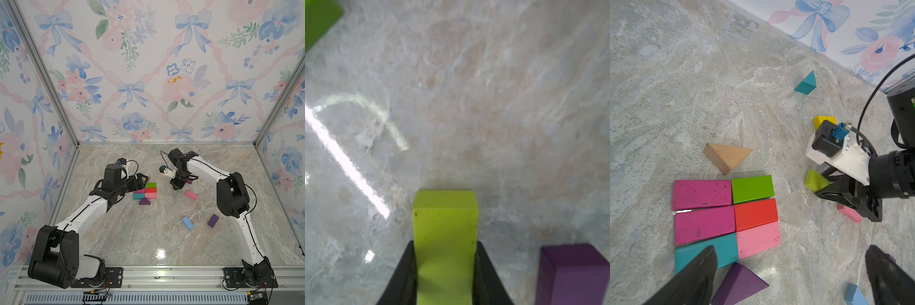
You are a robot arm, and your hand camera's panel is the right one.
Prompt: Please report the distance between the lens and the purple prism @ x=738, y=285.
Response: 182 mm.

Prompt: Next, the distance between pixel x=863, y=151 and the purple prism @ x=738, y=285.
Response: 217 mm.

Prompt: Camera distance of pixel x=863, y=151?
Response: 223 mm.

Prompt: How far off is pixel x=754, y=48 from whoever took this picture?
Response: 338 mm.

Prompt: How far does pixel x=707, y=206 lie from the point of view of this shot?
Response: 207 mm.

